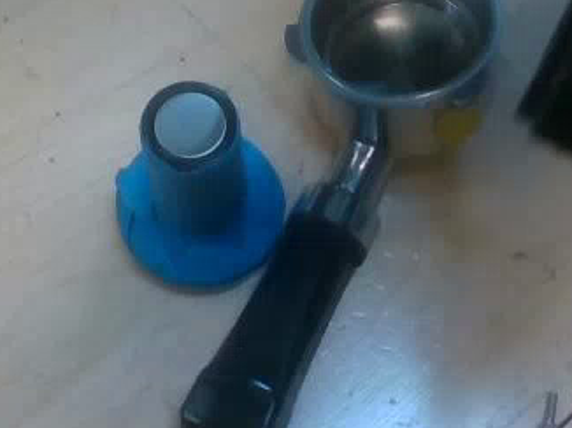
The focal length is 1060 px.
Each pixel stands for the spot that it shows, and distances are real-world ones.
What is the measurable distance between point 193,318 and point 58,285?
1.65 inches

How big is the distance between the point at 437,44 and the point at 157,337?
125 mm

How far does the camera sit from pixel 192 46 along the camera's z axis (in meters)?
0.349

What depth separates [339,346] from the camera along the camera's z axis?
1.052 feet

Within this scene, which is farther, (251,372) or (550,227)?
(550,227)

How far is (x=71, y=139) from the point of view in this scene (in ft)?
1.107

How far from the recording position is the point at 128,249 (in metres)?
0.326

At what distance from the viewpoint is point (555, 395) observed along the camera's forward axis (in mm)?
318

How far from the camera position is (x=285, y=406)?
29.6 cm

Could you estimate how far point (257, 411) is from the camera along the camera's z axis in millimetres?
288

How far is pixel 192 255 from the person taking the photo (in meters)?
0.311

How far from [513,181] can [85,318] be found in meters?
0.141

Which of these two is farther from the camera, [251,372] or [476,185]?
[476,185]

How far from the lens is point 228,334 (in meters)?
0.304

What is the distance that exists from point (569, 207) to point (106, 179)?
0.480ft

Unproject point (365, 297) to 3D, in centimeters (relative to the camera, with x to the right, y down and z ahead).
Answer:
(2.5, 2.6, 32.6)

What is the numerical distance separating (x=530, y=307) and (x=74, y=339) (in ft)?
0.457

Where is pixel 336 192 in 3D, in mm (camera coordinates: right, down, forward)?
(15, -6, 312)

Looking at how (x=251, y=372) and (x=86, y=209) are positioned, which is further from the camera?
(x=86, y=209)

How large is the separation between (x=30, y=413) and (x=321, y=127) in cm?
12.6

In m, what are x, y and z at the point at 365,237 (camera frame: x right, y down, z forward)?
(0.024, 0.007, 0.318)
